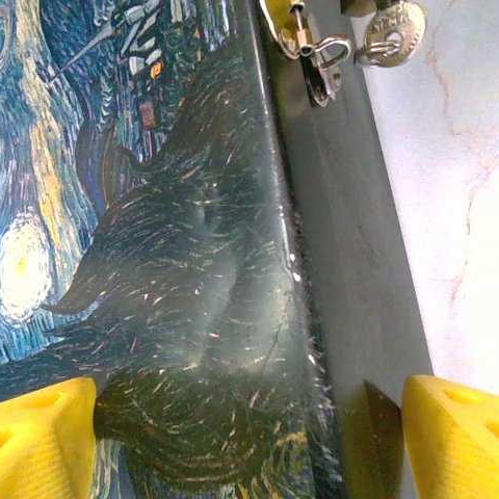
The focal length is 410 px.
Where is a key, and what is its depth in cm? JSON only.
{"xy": [396, 28], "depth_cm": 10.0}
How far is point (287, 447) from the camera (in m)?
0.07
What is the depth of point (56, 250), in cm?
11.5
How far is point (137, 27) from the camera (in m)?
0.10
